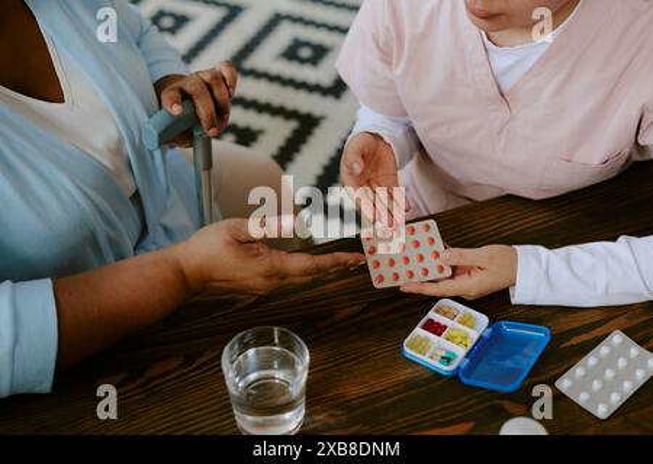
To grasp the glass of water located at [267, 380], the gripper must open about 7.3 centimetres.
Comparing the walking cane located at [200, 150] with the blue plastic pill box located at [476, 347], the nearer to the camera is the blue plastic pill box.
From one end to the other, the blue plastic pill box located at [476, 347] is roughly 12.1 centimetres.
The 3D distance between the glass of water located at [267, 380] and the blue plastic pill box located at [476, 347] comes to 19.4 centimetres.
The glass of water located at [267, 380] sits 104.8 centimetres from the camera.
